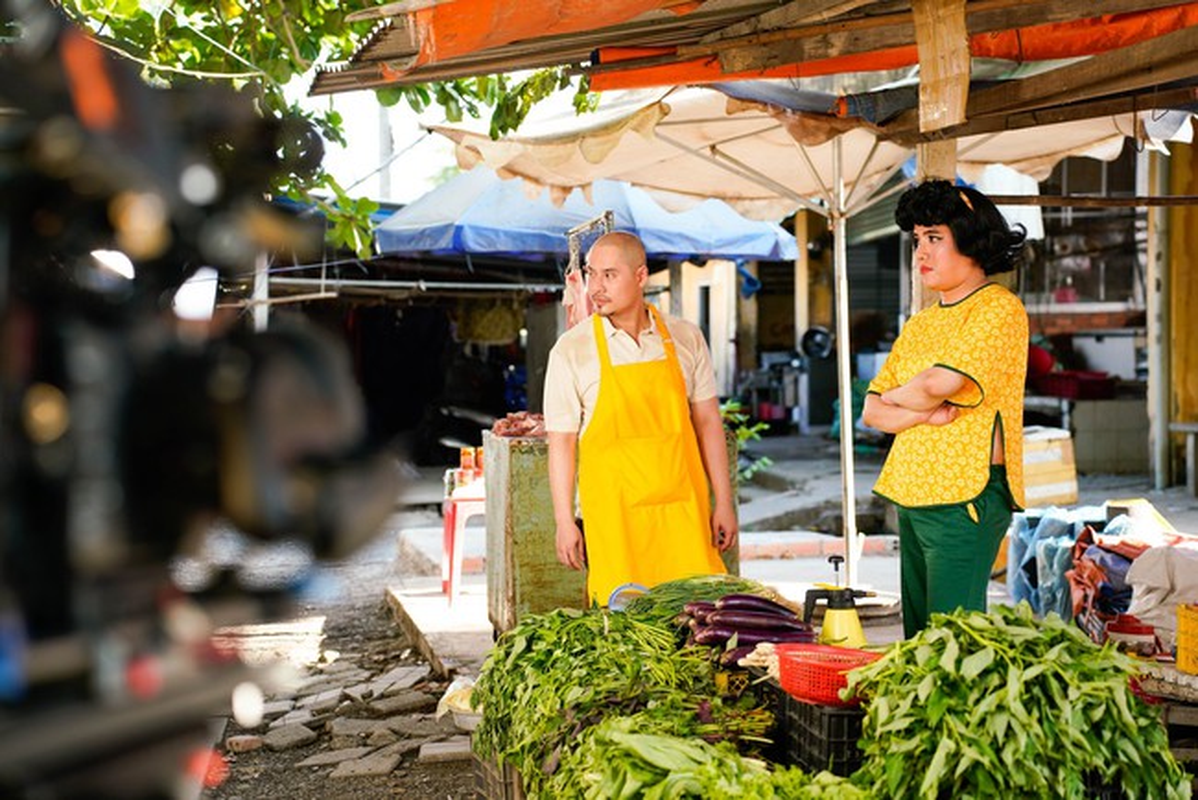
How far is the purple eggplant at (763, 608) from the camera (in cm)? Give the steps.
Edge pixels: (715, 601), (796, 611)
Real span ≈ 25.5 cm
Span in the image = sqrt((796 - 715)^2 + (611 - 601)^2) = 82 px
Focal length ≈ 1300 px
Distance from the camera = focal length * real span / span in the image = 1300 * 25.5 / 82 = 404.3 cm
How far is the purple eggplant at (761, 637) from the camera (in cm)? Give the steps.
Edge pixels: (692, 635), (814, 636)
Real span ≈ 37.2 cm
Span in the image = sqrt((814 - 692)^2 + (636 - 635)^2) = 122 px
Distance from the camera = focal length * real span / span in the image = 1300 * 37.2 / 122 = 396.4 cm
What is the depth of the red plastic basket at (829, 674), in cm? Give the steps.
Edge pixels: (775, 646), (880, 658)
Real span ≈ 28.7 cm
Span in the image = sqrt((880 - 775)^2 + (658 - 646)^2) = 106 px
Distance from the camera = focal length * real span / span in the image = 1300 * 28.7 / 106 = 352.0 cm
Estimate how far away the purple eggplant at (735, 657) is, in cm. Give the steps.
Edge pixels: (721, 654), (755, 648)
Real span ≈ 10.4 cm
Span in the image = sqrt((755 - 721)^2 + (654 - 648)^2) = 35 px
Distance from the camera = focal length * real span / span in the image = 1300 * 10.4 / 35 = 386.3 cm
